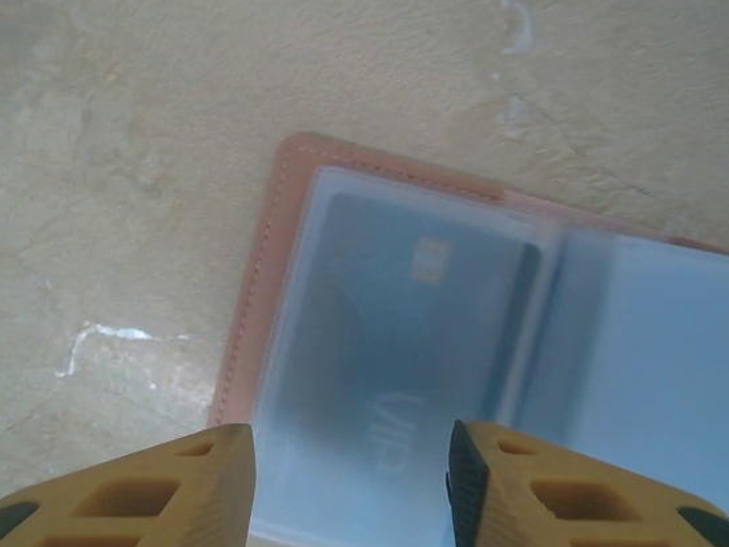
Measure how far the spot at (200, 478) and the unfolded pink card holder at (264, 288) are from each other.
approximately 73 millimeters
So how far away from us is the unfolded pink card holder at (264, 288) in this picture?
approximately 140 millimeters
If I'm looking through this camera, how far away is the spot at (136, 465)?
approximately 74 millimeters
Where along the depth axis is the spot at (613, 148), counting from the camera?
approximately 134 millimeters
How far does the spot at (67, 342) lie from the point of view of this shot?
approximately 145 millimeters
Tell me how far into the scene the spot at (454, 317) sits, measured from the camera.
approximately 131 millimeters
